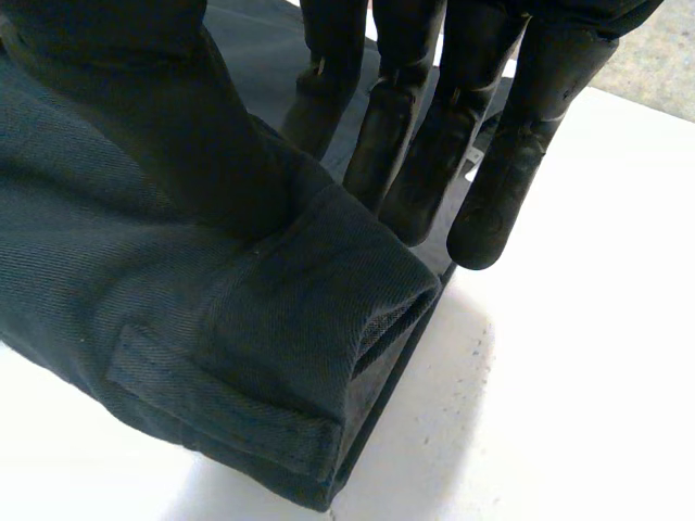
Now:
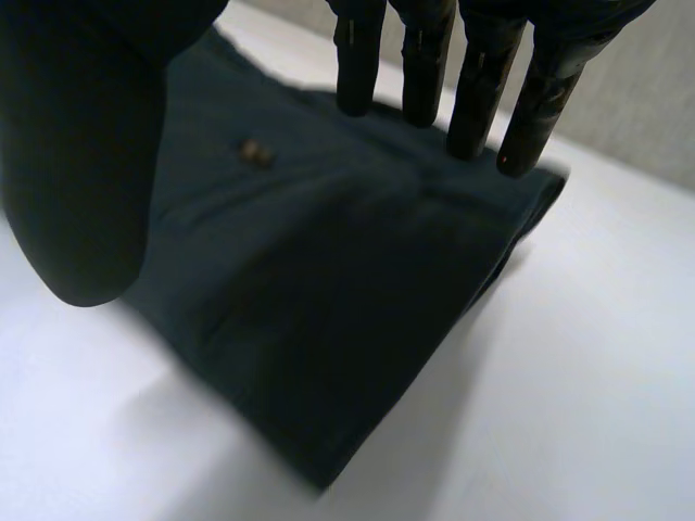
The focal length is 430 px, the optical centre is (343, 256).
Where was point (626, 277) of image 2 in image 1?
out of view
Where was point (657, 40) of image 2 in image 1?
out of view
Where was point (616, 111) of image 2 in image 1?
[667, 57]
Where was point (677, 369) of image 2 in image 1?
out of view
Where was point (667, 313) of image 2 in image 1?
out of view
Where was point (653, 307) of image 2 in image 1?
out of view
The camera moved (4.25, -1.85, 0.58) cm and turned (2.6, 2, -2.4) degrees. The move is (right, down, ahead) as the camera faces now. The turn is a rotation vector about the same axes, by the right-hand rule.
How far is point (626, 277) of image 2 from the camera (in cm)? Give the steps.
Match in image 1: out of view, so can't triangulate
Depth: about 31.6 cm
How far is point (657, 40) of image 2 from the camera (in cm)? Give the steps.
Match in image 1: out of view, so can't triangulate
Depth: about 49.0 cm
